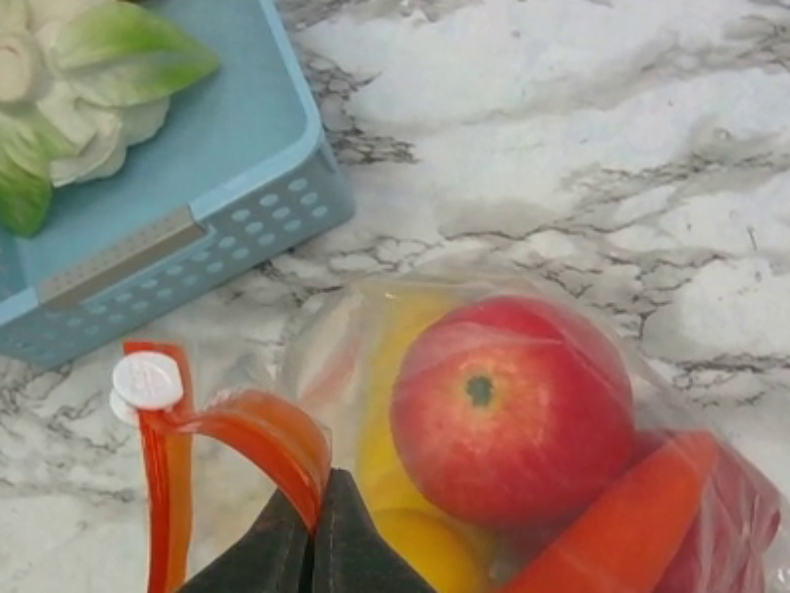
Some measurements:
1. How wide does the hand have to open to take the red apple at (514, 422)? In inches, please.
Approximately 3.2 inches.
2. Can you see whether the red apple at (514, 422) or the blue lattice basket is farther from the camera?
The blue lattice basket.
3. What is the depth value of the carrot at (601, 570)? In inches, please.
Approximately 9.3 inches.
